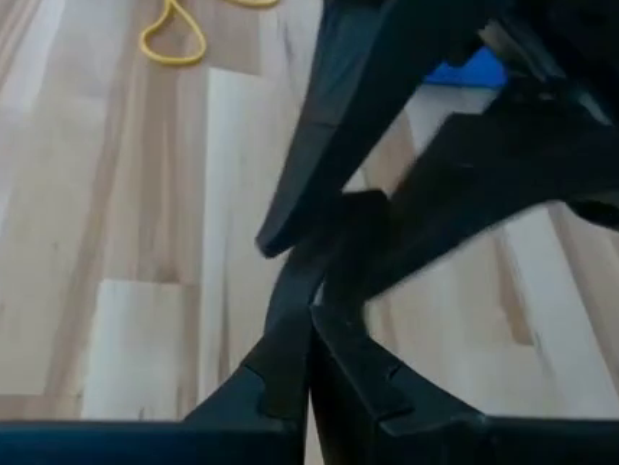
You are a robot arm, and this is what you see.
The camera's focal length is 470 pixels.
**Question:** I'm wondering how far the point at (469,285) is from the point at (247,16). (in inches)
**Answer:** Approximately 8.8in.

**Question:** depth of the point at (472,71)
(in inches)
**Answer:** 13.2in or so.

**Question:** Looking at this photo, is the point at (247,16) or the point at (611,413) farther from where the picture was taken?
**Answer:** The point at (247,16) is more distant.

